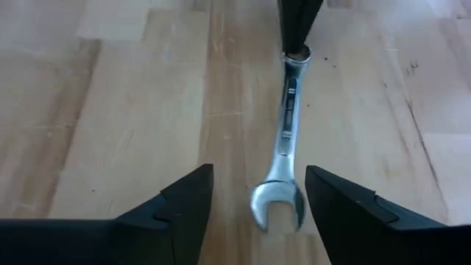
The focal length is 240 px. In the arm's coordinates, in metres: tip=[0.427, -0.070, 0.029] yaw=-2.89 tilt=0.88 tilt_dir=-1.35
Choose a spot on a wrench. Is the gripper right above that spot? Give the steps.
Wrench: pixel (285, 147)
Where the gripper would land: (256, 188)
Error right in the picture ~ 0.017 m
Error up in the picture ~ 0.023 m
Picture right, in the arm's axes = (cos(yaw), sin(yaw)) = (cos(-2.89), sin(-2.89)) = (-0.969, -0.249)
Picture up, in the arm's axes = (-sin(yaw), cos(yaw)) = (0.249, -0.969)
Move = error right * picture right + error up * picture up = 0.017 * (-0.969, -0.249) + 0.023 * (0.249, -0.969) = (-0.011, -0.027) m
New position = tip + move = (0.427, -0.070) + (-0.011, -0.027) = (0.416, -0.097) m
Length of the move = sqrt((-0.011)**2 + (-0.027)**2) = 0.029 m
Lined up (within 0.02 m)? 0.029 >= 0.02, so no
